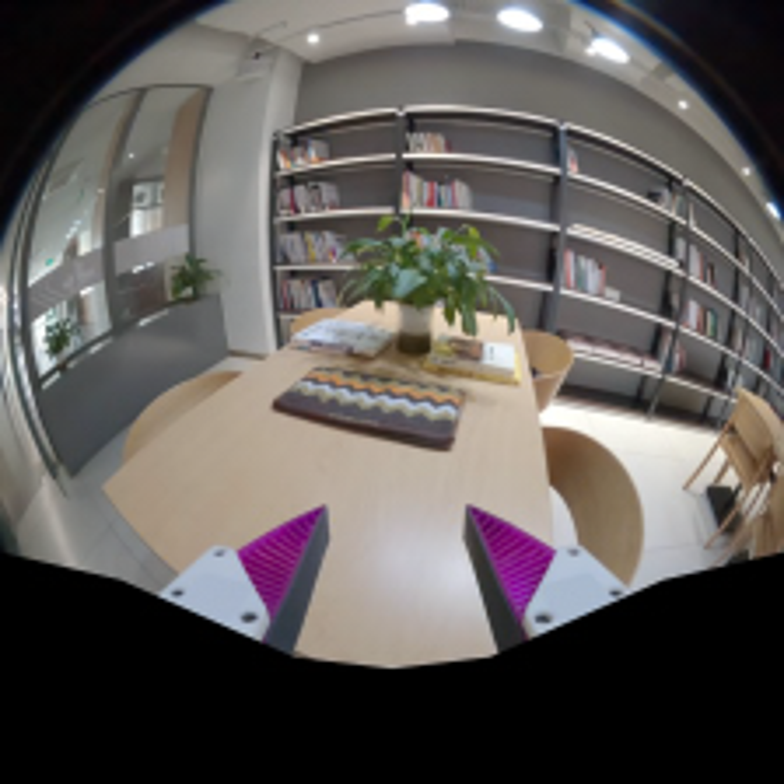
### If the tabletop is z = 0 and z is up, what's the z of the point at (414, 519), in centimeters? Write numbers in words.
zero centimetres

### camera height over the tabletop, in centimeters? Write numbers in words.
thirty-one centimetres

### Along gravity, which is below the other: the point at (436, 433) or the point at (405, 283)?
the point at (436, 433)

